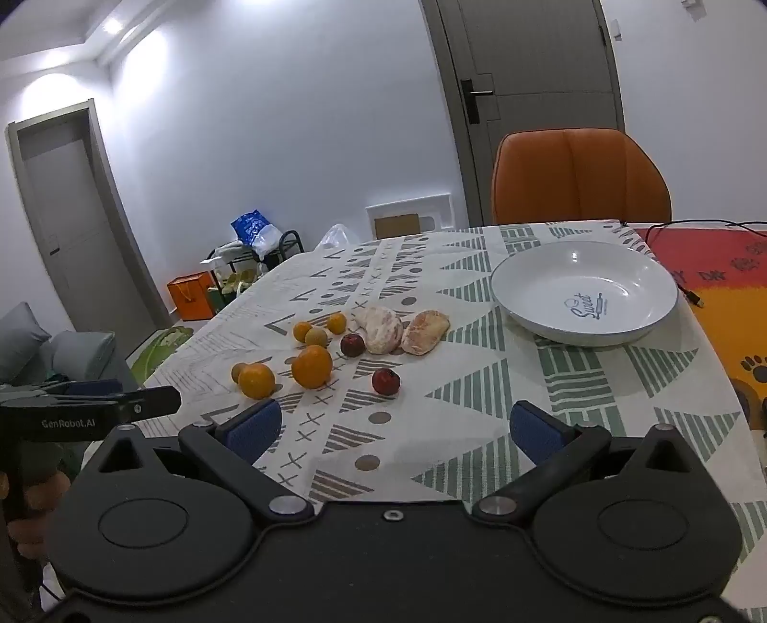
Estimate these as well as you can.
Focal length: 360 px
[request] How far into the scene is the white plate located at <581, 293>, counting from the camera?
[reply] 37.2 centimetres.
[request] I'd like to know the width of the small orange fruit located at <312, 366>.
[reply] 4.2 centimetres.
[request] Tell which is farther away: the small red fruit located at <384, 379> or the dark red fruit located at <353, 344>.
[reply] The dark red fruit.
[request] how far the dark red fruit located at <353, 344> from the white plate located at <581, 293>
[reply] 26.5 centimetres.
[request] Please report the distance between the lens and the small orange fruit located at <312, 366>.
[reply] 33.3 centimetres.
